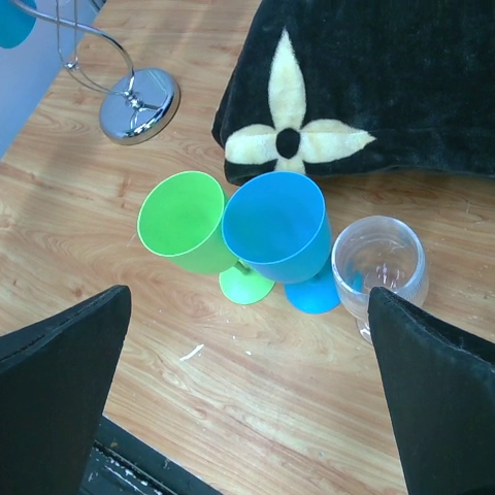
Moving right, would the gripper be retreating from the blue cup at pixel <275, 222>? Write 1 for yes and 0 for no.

0

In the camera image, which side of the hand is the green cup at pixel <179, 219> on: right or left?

left

